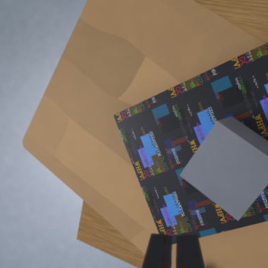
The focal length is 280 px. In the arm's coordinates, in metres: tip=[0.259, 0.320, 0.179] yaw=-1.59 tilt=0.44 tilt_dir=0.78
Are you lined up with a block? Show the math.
Block: at (232, 166)
Where the gripper would land: (226, 176)
Error right in the picture ≈ 0.004 m
Error up in the picture ≈ 0.008 m
Picture right, in the arm's axes = (cos(yaw), sin(yaw)) = (cos(-1.59), sin(-1.59)) = (-0.019, -1.000)
Picture up, in the arm's axes = (-sin(yaw), cos(yaw)) = (1.000, -0.019)
Move = error right × picture right + error up × picture up = 0.004 × (-0.019, -1.000) + 0.008 × (1.000, -0.019) = (0.008, -0.004) m
Target = tip + move = (0.259, 0.320) + (0.008, -0.004) = (0.267, 0.316) m
Length of the move = √(0.008² + (-0.004)²) = 0.009 m
Lined up (within 0.02 m)? 0.009 < 0.02, so yes
